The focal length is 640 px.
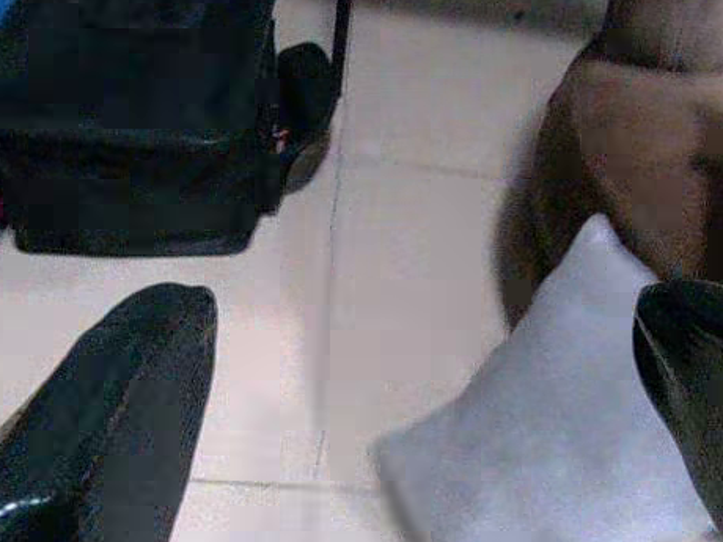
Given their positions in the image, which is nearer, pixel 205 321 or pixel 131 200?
pixel 205 321

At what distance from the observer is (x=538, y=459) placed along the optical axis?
0.543m

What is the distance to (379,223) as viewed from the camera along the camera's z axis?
973mm

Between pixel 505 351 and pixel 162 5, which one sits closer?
pixel 505 351

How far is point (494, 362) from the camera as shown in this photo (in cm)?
61.2

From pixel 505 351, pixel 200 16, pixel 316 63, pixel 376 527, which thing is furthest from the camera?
pixel 316 63

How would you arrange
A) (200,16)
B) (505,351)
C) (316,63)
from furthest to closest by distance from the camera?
1. (316,63)
2. (200,16)
3. (505,351)

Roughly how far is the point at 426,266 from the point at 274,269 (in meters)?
0.222

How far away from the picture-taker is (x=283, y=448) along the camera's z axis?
758 mm

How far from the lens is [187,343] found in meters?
0.089

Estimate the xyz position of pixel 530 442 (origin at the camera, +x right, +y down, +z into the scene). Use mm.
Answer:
(147, 148, 549)

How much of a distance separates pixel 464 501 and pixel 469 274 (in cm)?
40.5

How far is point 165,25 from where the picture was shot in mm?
843

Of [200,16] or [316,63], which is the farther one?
[316,63]

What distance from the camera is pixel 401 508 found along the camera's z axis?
2.392 ft

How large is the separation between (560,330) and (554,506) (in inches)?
5.81

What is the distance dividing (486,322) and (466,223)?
18.0 cm

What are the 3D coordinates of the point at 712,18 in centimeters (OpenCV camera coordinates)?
(37.6, -27.1, 65.5)

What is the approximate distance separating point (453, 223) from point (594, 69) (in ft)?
1.117

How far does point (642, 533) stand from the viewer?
1.675 feet

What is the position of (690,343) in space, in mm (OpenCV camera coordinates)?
(44, 10, 83)

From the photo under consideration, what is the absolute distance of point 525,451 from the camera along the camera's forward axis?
1.813ft

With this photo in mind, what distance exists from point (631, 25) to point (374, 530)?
2.046 feet
